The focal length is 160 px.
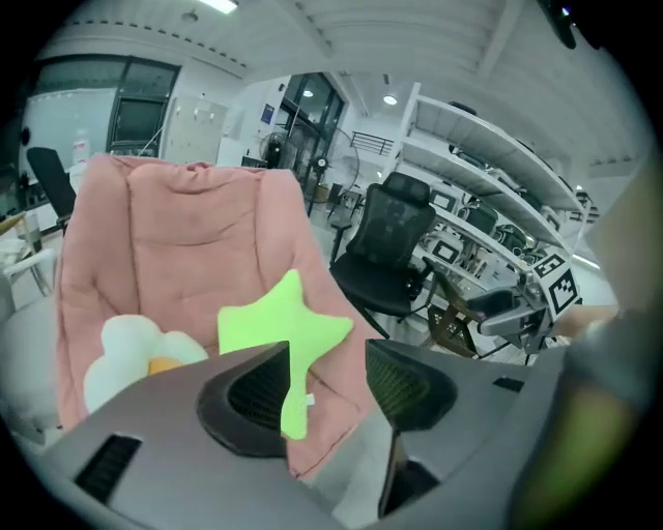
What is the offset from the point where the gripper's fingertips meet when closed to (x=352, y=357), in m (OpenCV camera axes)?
(0.047, 0.146, 0.197)

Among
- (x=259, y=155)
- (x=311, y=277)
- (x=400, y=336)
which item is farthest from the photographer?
(x=259, y=155)

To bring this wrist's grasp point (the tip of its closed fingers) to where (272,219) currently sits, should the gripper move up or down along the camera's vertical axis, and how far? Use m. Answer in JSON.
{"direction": "up", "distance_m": 0.191}

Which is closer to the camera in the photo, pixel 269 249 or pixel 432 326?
pixel 269 249

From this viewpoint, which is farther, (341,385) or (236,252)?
(236,252)

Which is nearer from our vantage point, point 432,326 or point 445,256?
point 432,326

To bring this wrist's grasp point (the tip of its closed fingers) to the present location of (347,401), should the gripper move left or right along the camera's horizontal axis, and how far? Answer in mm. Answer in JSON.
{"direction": "right", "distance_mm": 37}

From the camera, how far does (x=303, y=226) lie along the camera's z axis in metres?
0.453

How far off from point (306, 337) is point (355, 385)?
0.157 metres

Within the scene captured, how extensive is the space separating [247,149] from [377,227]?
356.6 centimetres

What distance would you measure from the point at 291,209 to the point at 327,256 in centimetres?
169.4

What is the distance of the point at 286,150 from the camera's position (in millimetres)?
3501

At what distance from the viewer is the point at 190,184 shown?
0.291m

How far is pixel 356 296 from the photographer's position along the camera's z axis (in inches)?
30.34

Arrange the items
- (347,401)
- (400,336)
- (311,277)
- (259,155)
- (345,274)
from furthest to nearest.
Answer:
1. (259,155)
2. (400,336)
3. (345,274)
4. (311,277)
5. (347,401)

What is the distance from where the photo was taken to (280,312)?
0.331 m

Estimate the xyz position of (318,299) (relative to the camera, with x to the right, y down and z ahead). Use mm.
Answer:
(-22, 85, 385)

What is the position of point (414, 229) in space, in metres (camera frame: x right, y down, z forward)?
(0.610, -0.257, 0.991)

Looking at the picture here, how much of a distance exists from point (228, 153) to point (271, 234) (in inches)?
121.67

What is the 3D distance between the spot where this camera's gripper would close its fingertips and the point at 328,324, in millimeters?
220

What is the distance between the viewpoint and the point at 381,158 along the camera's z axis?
551.3 cm

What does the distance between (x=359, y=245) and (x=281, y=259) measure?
31.01 inches

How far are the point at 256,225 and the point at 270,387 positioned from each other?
18.27 inches

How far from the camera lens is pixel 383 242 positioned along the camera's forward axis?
1.068m

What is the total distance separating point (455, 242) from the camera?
111.3 cm

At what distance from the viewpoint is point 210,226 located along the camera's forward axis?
361 mm

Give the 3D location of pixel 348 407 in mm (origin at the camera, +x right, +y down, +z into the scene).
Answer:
(47, 316, 276)
